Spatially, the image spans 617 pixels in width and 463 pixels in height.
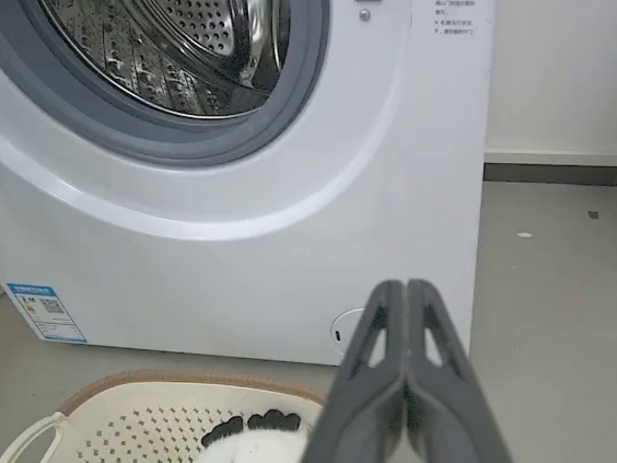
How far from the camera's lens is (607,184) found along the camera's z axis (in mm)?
966

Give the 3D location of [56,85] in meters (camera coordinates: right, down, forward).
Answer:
(-0.246, -0.144, 0.583)

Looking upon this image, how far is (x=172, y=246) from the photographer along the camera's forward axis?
2.078 ft

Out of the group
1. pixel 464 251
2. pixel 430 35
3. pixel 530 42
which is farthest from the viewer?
pixel 530 42

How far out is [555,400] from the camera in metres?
0.635

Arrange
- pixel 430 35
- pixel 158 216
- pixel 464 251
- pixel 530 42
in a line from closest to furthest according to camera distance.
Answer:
1. pixel 430 35
2. pixel 464 251
3. pixel 158 216
4. pixel 530 42

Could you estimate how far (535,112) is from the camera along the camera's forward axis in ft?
3.045

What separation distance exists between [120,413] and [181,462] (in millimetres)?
101

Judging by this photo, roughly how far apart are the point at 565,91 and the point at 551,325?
1.390ft

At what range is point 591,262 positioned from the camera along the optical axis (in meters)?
0.823

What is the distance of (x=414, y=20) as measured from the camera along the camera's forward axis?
1.346 ft

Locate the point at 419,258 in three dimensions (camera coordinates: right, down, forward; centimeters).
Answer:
(11.5, 2.7, 55.0)

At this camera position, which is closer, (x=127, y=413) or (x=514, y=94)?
(x=127, y=413)

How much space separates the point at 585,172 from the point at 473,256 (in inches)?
22.69

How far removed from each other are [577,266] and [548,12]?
0.410 m

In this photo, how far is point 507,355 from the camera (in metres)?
0.705

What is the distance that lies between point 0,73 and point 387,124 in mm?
386

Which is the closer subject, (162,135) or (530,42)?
(162,135)

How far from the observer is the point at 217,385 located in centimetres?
56.0

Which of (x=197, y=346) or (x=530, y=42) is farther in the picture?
(x=530, y=42)

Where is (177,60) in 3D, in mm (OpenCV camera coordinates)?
(-192, -257, 866)

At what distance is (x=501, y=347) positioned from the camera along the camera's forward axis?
716 mm

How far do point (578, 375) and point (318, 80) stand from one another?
50.3 centimetres
